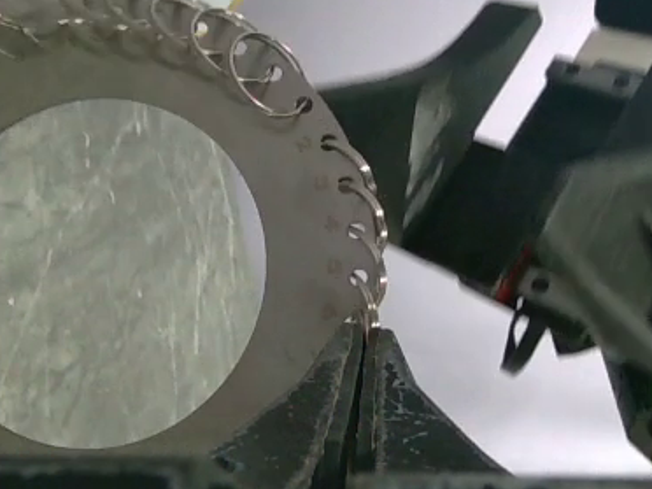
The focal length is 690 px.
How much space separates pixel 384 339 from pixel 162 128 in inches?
18.18

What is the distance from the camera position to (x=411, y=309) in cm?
78.5

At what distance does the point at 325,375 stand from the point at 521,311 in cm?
12.9

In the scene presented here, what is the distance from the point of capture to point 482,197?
0.765 ft

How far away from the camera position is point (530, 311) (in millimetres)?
218

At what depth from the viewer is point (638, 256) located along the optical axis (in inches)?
6.16

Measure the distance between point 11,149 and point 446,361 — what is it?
1.834 feet

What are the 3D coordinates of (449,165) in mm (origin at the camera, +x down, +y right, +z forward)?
(-27, 43, 236)

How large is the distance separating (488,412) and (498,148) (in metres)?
0.629

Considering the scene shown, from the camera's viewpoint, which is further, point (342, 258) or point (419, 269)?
point (419, 269)

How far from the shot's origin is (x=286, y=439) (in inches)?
3.33

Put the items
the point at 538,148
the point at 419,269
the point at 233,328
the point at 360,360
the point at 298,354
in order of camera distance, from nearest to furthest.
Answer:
the point at 360,360 < the point at 298,354 < the point at 538,148 < the point at 233,328 < the point at 419,269

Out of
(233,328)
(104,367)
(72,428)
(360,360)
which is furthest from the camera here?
(233,328)

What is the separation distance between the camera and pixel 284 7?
2.379 feet

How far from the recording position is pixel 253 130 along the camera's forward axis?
168 mm

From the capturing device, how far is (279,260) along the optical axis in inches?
6.50

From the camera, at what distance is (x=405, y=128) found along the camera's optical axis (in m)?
0.209

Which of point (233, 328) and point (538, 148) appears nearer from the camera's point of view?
point (538, 148)

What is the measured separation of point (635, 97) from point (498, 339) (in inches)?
23.22

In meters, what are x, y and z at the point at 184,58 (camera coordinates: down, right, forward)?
(-0.044, -0.033, 0.167)

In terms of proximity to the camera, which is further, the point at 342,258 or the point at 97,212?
the point at 97,212

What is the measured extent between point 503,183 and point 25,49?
148 millimetres

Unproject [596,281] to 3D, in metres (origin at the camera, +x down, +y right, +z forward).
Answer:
(0.008, 0.059, 0.145)
